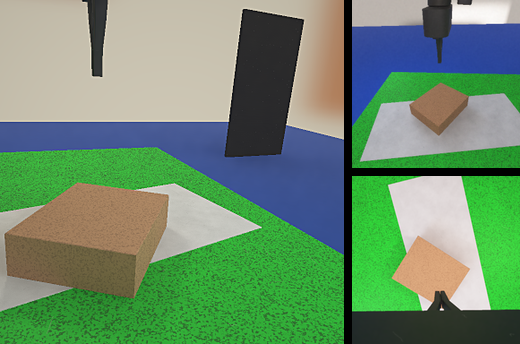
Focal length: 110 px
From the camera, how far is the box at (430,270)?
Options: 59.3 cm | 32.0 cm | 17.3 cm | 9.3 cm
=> 32.0 cm
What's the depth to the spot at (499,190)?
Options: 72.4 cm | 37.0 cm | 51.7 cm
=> 37.0 cm
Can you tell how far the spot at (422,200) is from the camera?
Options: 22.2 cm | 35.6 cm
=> 35.6 cm
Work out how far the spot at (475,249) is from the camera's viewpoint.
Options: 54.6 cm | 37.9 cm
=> 37.9 cm
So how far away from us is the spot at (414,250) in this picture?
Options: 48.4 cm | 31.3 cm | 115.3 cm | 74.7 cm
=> 31.3 cm
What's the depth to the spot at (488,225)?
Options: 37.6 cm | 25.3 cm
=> 37.6 cm
